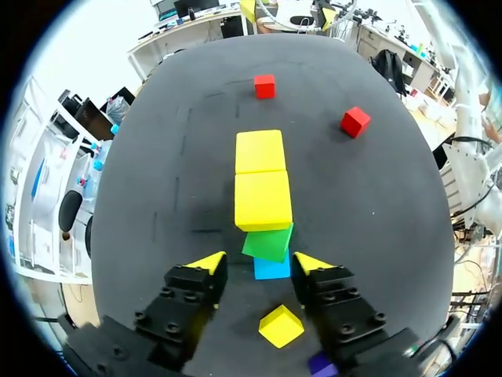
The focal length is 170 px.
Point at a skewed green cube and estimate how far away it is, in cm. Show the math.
Position in the image: (267, 245)
Edge pixels: (247, 234), (288, 244)
Apparent size = √((288 − 247)² + (244 − 234)²) = 42 px
Actual size ≈ 2.9 cm
Depth = focal length × actual size ÷ apparent size = 170 × 2.9 ÷ 42 = 11.7 cm
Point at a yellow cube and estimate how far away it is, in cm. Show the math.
Position in the image: (262, 192)
Edge pixels: (235, 203), (290, 199)
Apparent size = √((290 − 235)² + (203 − 199)²) = 55 px
Actual size ≈ 3.0 cm
Depth = focal length × actual size ÷ apparent size = 170 × 3.0 ÷ 55 = 9.3 cm
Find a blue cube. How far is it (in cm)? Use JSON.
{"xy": [265, 269], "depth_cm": 12.9}
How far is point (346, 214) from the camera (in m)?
0.17
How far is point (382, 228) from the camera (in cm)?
15.8
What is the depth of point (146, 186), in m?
0.20
